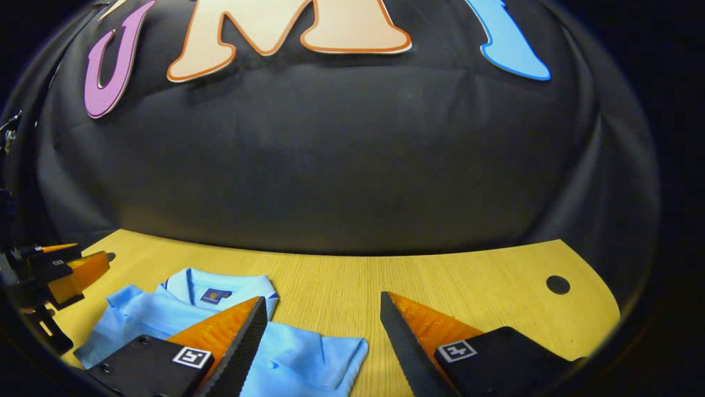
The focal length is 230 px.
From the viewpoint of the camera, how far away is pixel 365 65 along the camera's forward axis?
0.833 feet

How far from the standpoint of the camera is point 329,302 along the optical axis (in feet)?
0.854

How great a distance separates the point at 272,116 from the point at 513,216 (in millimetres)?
457

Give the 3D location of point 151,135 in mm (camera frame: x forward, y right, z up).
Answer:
(252, -333, 125)

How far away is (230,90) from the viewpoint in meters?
0.249

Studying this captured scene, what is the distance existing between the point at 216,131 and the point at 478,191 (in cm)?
41.6

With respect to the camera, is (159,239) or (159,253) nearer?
(159,253)

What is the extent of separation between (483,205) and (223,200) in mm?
430

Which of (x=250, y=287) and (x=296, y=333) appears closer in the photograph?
(x=296, y=333)

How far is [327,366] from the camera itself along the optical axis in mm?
165

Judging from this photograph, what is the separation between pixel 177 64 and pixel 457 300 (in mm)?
576

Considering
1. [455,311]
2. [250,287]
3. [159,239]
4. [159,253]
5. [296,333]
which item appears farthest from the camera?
[159,239]

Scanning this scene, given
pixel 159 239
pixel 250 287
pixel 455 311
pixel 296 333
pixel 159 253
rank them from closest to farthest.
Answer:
pixel 296 333 < pixel 455 311 < pixel 250 287 < pixel 159 253 < pixel 159 239

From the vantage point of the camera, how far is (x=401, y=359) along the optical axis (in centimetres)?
8.6

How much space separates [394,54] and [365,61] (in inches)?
1.83

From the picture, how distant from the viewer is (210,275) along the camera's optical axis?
28.7 centimetres

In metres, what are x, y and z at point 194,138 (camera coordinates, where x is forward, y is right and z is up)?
(0.270, -0.235, 0.106)

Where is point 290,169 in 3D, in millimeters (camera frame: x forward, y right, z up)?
(304, -86, 45)

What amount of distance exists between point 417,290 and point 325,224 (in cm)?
17.7

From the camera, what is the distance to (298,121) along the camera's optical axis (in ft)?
0.910

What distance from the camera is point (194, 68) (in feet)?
0.726

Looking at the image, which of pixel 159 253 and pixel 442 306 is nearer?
pixel 442 306

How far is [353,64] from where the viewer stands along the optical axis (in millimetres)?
253
